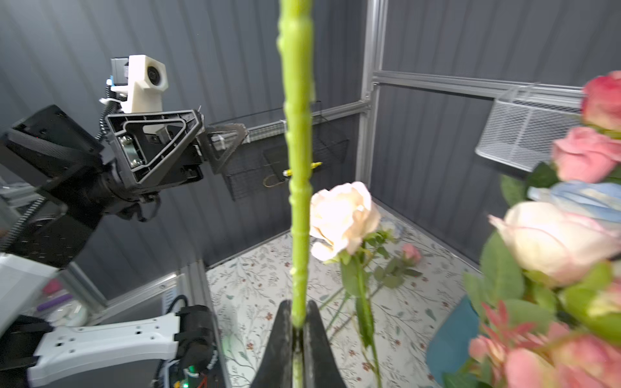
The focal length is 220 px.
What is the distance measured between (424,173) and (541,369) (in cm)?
70.4

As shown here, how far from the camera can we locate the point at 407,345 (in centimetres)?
50.4

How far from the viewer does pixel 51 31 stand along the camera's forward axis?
404 mm

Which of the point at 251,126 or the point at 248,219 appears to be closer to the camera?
the point at 251,126

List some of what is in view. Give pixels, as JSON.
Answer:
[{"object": "green stem", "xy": [298, 134]}]

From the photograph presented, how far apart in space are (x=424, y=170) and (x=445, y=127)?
0.153 meters

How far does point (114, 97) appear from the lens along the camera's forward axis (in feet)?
0.809

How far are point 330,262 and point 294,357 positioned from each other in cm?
10.8

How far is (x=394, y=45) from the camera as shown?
2.291ft

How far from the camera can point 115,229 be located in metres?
0.594

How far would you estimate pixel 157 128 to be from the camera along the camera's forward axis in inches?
9.37

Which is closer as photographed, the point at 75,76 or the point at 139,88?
the point at 139,88

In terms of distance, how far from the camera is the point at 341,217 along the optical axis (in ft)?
0.598

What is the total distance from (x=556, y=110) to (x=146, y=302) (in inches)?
42.05

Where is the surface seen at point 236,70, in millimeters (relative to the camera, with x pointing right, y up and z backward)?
(-168, 300, -587)

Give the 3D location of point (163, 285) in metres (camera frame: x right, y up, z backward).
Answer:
(-0.431, -0.289, -0.693)

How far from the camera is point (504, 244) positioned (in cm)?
18.3
